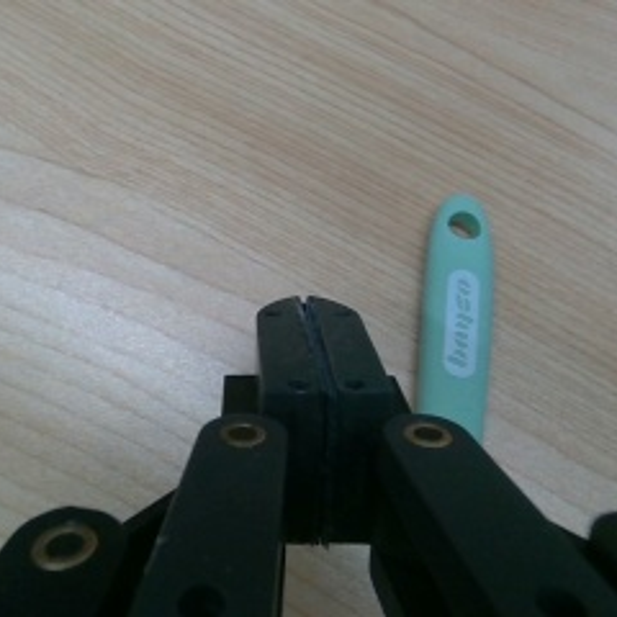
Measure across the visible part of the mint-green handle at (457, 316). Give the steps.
Real size: about 1.5 cm
Edges: (419, 314), (491, 318)
Apparent size = sqrt((491 - 419)^2 + (318 - 314)^2) = 72 px
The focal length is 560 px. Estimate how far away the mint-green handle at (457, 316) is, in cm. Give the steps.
Distance = focal length * real size / apparent size = 560 * 1.5 / 72 = 11.7 cm
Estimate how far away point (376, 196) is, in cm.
13.9
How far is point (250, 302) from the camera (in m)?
0.13
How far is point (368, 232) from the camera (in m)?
0.14
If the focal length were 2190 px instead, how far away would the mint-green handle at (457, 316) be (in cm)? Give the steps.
Distance = focal length * real size / apparent size = 2190 * 1.5 / 72 = 45.6 cm
